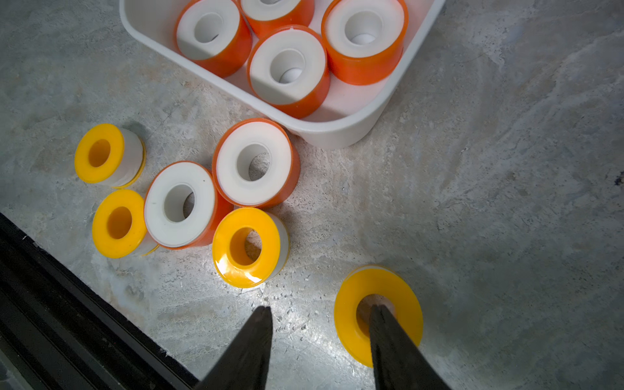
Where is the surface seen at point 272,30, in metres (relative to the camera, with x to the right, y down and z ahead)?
(-0.040, -0.141, 0.205)

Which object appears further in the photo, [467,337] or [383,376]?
[467,337]

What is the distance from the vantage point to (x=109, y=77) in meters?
0.259

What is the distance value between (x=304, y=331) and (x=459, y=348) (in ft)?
0.365

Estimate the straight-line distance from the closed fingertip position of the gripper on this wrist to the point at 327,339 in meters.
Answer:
0.093

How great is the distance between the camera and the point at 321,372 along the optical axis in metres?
0.167

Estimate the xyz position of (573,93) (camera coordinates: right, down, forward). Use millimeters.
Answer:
(196, -70, 166)

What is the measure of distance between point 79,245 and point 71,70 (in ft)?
0.678

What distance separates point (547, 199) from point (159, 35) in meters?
0.350

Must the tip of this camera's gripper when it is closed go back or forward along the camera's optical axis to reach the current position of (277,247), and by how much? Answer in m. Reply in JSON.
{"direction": "forward", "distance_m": 0.070}

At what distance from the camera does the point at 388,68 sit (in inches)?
7.20

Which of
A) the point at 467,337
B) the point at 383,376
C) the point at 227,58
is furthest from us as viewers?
the point at 227,58

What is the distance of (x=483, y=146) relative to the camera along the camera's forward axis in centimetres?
17.2

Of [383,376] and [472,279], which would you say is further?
[472,279]

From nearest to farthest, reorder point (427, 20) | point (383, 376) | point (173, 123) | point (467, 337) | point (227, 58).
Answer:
point (383, 376)
point (427, 20)
point (467, 337)
point (227, 58)
point (173, 123)

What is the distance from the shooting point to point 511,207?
6.36 inches

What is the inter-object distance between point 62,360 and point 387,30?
39.9 cm

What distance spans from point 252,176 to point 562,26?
0.282 m

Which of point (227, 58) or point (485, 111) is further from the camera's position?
point (227, 58)

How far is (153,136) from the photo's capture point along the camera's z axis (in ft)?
0.768

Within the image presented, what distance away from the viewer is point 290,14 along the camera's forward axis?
0.196 m

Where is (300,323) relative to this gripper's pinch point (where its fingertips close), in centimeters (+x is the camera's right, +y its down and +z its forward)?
(-1.2, 4.7, 8.0)

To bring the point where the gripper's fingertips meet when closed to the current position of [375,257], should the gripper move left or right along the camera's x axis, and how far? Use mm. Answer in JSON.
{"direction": "right", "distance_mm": 46}

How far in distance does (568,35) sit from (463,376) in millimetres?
256

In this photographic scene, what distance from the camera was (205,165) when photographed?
0.217 m

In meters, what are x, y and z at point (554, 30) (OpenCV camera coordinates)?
(0.192, -0.122, 0.176)

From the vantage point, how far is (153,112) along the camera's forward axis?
24.0 centimetres
